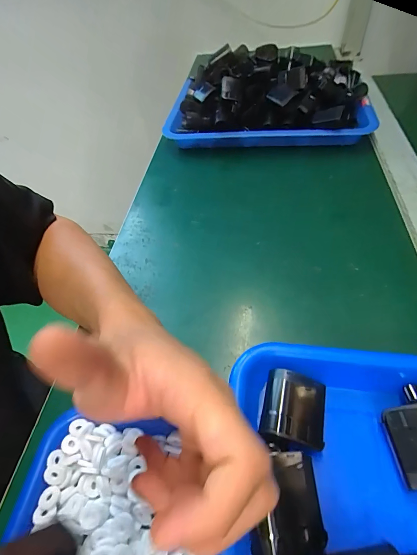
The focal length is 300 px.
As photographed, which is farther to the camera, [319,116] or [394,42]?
[394,42]

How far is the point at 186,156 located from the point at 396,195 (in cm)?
31.6

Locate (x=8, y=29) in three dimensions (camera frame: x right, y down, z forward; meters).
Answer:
(-0.616, -0.764, 0.936)

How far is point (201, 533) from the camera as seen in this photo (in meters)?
0.100

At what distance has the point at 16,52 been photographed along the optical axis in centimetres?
96.8

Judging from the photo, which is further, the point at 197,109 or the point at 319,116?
the point at 197,109

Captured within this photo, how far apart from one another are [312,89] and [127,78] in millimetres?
548

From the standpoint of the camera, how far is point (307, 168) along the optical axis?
1.452 feet

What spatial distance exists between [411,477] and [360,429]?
0.123 ft

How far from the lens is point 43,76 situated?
3.217 feet

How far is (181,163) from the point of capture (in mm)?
488

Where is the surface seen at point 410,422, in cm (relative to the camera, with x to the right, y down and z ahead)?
(11.9, 8.5, 17.9)

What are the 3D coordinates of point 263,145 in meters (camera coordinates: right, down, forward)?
(0.087, -0.209, 0.482)

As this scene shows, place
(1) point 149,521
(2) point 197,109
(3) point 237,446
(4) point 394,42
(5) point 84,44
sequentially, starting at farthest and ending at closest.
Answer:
(5) point 84,44 > (4) point 394,42 > (2) point 197,109 > (1) point 149,521 > (3) point 237,446

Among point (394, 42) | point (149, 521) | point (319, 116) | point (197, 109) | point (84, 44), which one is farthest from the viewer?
point (84, 44)

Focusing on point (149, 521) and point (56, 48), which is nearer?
point (149, 521)

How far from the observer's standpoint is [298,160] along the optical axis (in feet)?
1.493

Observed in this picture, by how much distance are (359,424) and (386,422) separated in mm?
19

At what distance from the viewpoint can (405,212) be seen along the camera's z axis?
36.4cm

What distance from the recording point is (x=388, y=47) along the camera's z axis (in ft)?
2.264

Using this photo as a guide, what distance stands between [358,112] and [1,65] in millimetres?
1126

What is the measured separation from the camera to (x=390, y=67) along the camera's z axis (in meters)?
0.742

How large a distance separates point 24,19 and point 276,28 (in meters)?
0.768
